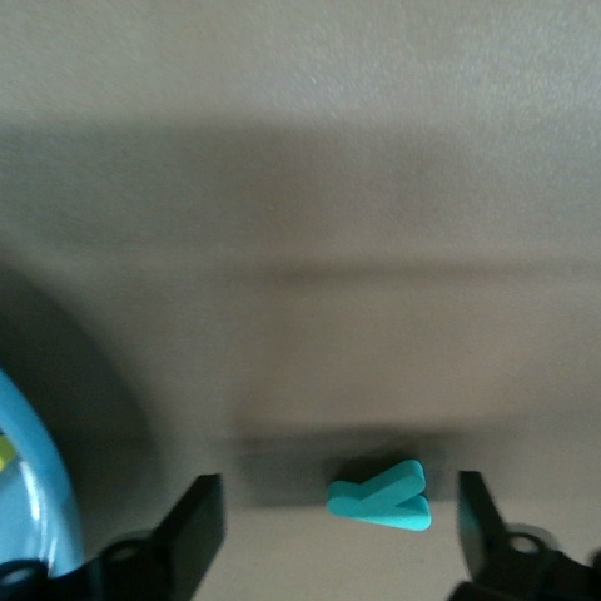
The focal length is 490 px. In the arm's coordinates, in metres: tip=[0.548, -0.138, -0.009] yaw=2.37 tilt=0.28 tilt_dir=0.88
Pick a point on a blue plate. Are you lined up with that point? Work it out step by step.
Blue plate: pixel (24, 516)
Where the gripper would land: (341, 489)
Offset right in the image ≈ -0.100 m
Offset up in the image ≈ 0.001 m
Image right, in the arm's axes = (cos(yaw), sin(yaw)) = (cos(2.37), sin(2.37)) = (-0.717, 0.697)
Image up, in the arm's axes = (-sin(yaw), cos(yaw)) = (-0.697, -0.717)
Move = offset right × image right + offset up × image up = -0.100 × (-0.717, 0.697) + 0.001 × (-0.697, -0.717) = (0.071, -0.070) m
Goal = tip + move = (0.548, -0.138) + (0.071, -0.070) = (0.619, -0.208) m
Distance to move = √(0.071² + (-0.070)²) = 0.100 m
Lined up (within 0.02 m)? 0.100 ≥ 0.02, so no
